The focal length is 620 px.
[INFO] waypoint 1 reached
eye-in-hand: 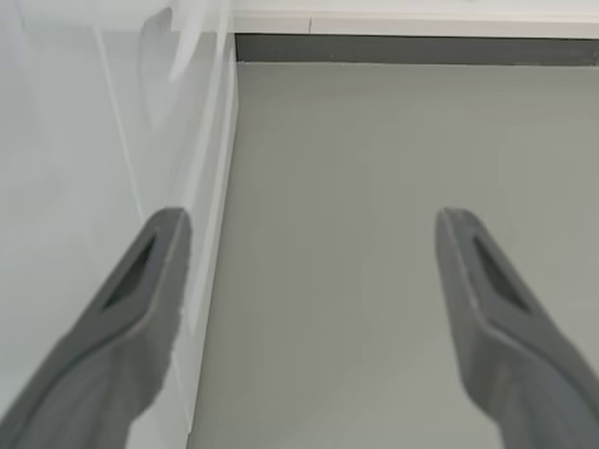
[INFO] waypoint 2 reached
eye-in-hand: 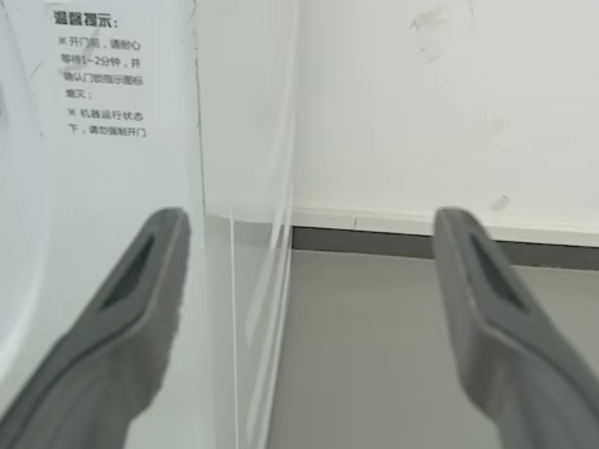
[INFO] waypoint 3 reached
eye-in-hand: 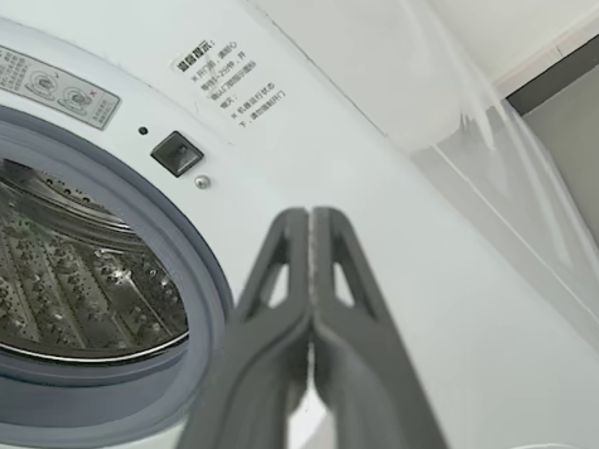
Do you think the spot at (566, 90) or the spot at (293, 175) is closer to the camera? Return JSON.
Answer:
{"value": "spot at (293, 175)"}
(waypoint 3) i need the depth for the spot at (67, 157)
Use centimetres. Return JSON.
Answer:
{"value_cm": 35.5}
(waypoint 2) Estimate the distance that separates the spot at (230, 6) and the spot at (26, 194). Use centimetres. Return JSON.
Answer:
{"value_cm": 12.4}
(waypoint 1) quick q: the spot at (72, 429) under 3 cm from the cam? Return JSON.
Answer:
{"value": false}
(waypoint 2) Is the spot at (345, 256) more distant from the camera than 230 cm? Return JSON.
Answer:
{"value": false}
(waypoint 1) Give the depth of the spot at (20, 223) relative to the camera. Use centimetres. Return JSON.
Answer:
{"value_cm": 23.2}
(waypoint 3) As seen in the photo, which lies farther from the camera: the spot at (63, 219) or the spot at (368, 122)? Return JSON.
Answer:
{"value": "spot at (63, 219)"}
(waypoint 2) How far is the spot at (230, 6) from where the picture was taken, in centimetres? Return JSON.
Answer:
{"value_cm": 27.8}
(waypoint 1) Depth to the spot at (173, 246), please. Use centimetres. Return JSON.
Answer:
{"value_cm": 10.0}
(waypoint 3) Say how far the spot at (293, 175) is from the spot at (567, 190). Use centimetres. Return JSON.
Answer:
{"value_cm": 60.0}
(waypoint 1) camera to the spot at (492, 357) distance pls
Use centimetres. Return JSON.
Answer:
{"value_cm": 8.7}
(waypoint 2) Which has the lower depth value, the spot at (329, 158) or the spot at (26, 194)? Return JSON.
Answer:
{"value": "spot at (26, 194)"}
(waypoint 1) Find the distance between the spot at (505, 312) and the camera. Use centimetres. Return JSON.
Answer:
{"value_cm": 8.9}
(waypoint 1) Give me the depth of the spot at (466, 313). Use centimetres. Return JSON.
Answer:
{"value_cm": 9.3}
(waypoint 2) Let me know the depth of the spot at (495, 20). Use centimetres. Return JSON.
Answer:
{"value_cm": 78.4}
